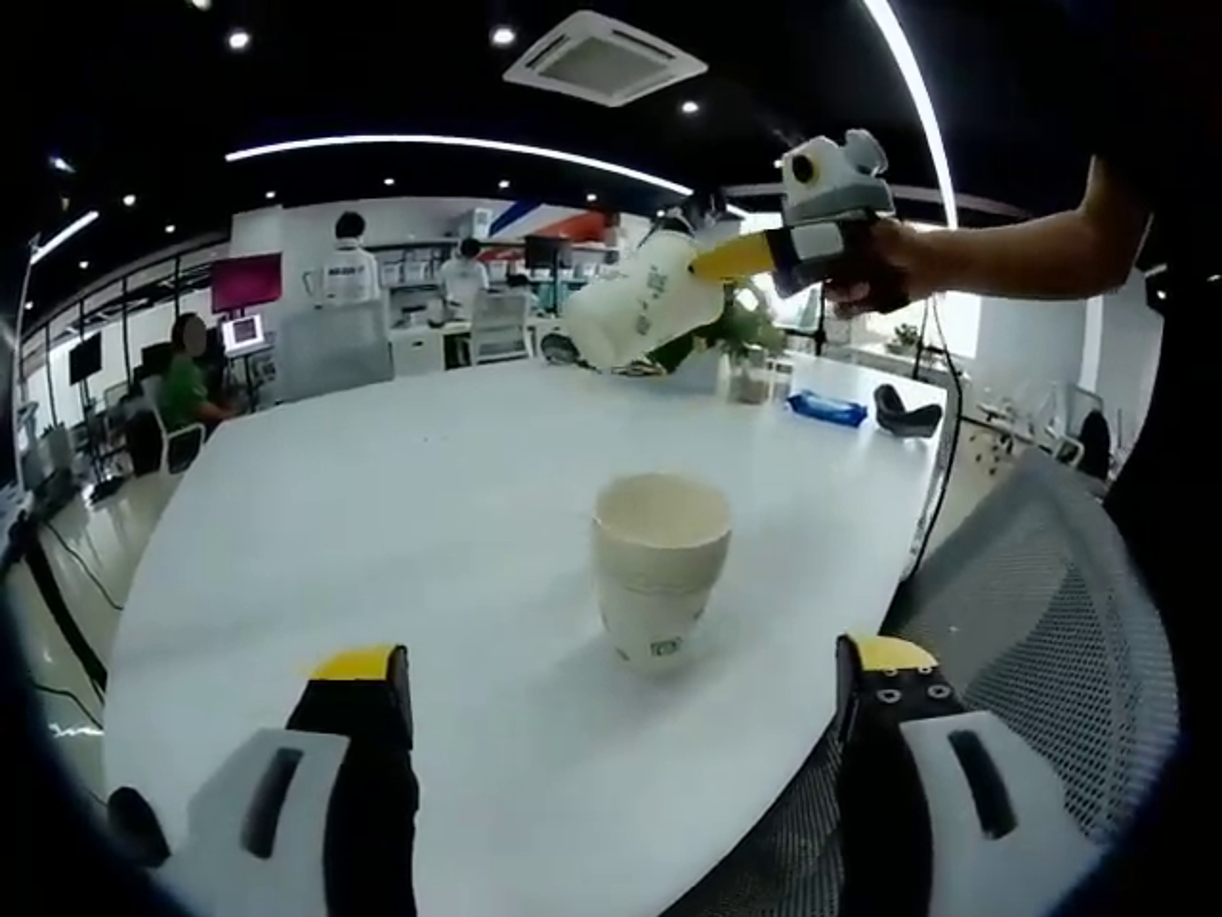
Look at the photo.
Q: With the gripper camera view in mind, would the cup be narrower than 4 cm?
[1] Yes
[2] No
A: 2
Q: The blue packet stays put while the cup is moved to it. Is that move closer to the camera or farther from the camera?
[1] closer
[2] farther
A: 2
